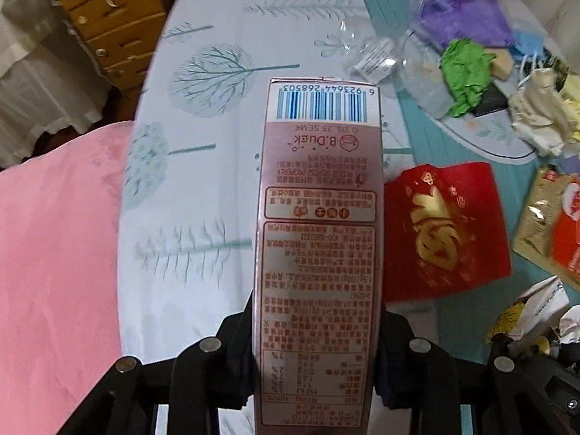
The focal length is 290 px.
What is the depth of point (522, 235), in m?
0.195
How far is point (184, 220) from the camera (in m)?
0.192
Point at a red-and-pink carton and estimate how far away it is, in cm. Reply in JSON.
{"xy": [320, 216], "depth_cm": 7.7}
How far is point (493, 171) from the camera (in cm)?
21.2
